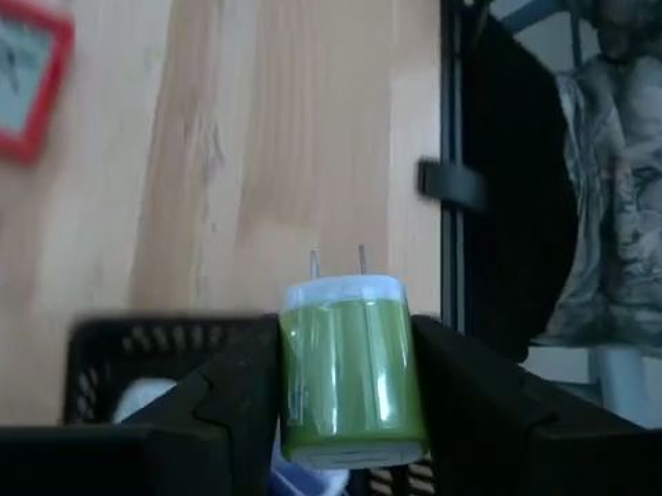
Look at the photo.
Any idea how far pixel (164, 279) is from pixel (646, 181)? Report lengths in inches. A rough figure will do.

23 inches

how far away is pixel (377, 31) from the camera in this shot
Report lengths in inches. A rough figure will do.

12 inches

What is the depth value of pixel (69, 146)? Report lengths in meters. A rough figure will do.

0.19 meters

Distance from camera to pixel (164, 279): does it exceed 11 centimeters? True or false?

true

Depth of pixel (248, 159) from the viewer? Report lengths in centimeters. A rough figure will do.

23 centimeters

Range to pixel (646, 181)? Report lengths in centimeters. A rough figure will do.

55 centimeters

